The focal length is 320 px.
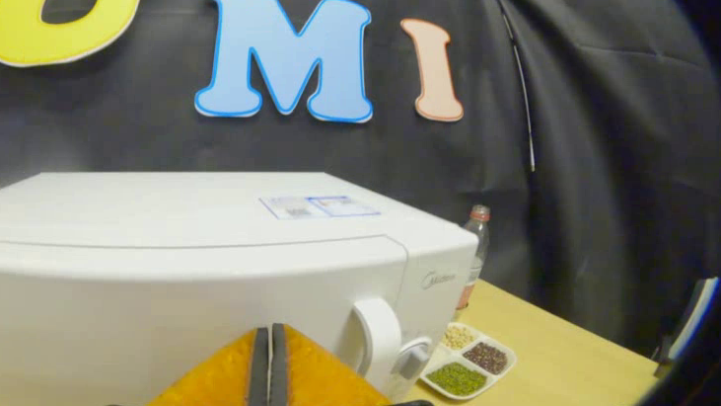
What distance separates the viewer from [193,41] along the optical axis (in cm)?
42.0

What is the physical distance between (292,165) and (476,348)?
1.637 feet

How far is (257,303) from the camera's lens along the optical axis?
146 mm

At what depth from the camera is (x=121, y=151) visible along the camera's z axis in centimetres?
39.1

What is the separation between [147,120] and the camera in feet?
1.330

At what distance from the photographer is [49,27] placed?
242mm

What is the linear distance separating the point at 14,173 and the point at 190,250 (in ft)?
1.541

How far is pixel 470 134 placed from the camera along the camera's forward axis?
0.847 m

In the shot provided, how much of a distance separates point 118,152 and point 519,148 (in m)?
1.118

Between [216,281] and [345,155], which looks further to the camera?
[345,155]

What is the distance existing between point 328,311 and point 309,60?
0.538 metres

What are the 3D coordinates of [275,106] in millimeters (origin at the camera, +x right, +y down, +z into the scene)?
(-147, -200, 532)

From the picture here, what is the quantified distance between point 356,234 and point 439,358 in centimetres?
35.1

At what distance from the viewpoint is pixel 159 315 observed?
12.1 centimetres

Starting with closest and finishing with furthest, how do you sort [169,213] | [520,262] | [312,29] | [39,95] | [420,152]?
[169,213]
[39,95]
[312,29]
[420,152]
[520,262]

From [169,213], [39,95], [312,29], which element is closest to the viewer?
[169,213]

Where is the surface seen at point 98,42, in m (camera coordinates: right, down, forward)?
(-0.396, -0.300, 0.310)

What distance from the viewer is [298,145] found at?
0.577 metres

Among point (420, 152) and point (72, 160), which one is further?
point (420, 152)

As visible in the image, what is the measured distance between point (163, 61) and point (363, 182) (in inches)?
18.64

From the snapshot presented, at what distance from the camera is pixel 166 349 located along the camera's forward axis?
12.7 centimetres

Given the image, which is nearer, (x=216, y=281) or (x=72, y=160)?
(x=216, y=281)

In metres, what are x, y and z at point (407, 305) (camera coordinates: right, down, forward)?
(0.037, 0.080, 0.210)
